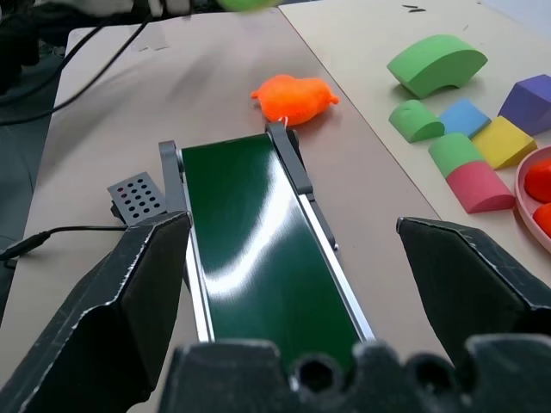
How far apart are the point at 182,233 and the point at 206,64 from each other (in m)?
0.483

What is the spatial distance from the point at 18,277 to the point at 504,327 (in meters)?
0.339

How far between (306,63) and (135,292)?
523 millimetres

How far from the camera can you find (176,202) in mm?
252

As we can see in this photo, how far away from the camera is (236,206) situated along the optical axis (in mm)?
250

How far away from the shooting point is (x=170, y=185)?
0.263 metres

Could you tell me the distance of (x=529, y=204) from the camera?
12.75 inches

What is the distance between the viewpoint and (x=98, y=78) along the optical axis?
487mm

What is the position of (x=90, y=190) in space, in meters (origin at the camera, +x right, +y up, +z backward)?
(-0.185, 0.014, -0.349)

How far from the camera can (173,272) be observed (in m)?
0.084

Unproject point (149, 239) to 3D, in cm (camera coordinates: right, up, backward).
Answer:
(-2.5, -0.7, -7.1)

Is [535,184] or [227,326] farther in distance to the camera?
[535,184]

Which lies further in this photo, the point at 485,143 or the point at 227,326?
the point at 485,143

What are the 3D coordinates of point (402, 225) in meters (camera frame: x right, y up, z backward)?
(0.039, -0.006, -0.101)

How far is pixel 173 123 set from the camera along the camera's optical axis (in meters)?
0.422

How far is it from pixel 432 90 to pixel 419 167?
0.483 ft

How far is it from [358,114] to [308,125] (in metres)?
0.070

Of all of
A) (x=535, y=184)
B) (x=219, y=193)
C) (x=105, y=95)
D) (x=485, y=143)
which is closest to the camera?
(x=219, y=193)

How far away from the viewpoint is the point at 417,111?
0.401 m

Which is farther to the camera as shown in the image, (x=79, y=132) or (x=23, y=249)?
(x=79, y=132)

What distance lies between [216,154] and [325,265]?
5.33 inches

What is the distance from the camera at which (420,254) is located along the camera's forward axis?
9.1 cm

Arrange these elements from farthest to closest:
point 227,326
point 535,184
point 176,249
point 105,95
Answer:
point 105,95 → point 535,184 → point 227,326 → point 176,249
